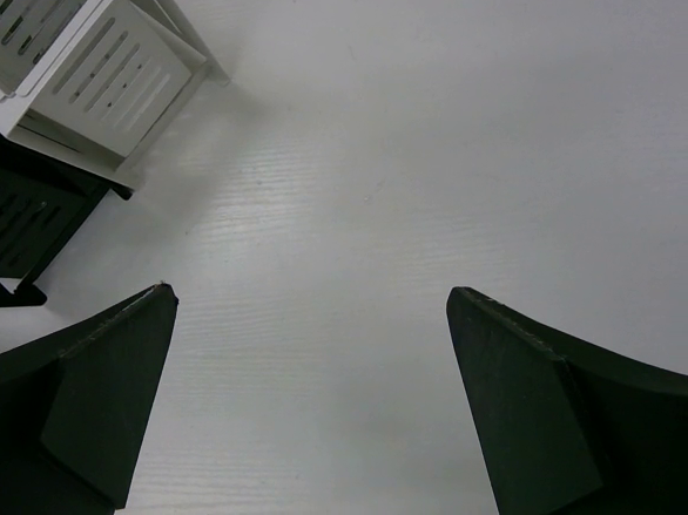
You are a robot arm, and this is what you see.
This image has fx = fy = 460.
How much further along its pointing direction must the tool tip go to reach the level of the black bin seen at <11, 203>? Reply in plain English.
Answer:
102 mm ahead.
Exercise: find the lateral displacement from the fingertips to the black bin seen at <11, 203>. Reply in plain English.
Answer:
172 mm left.
